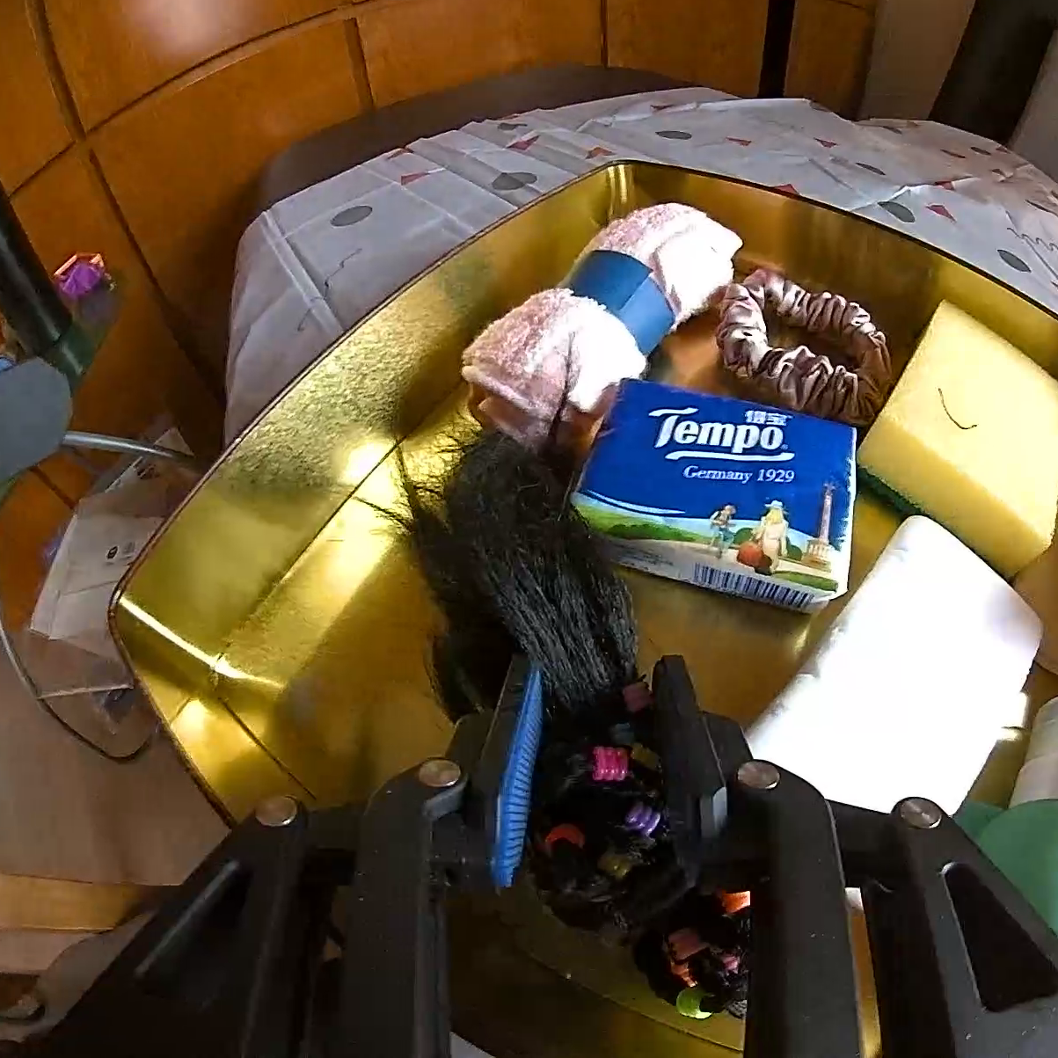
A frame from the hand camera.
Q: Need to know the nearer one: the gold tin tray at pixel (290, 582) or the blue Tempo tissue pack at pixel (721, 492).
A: blue Tempo tissue pack
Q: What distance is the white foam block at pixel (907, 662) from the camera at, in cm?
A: 11.5
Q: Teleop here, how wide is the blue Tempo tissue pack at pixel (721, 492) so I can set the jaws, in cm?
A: 7.1
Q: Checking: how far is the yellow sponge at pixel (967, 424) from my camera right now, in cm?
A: 13.9
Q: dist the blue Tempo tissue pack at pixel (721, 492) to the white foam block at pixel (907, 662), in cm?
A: 6.4
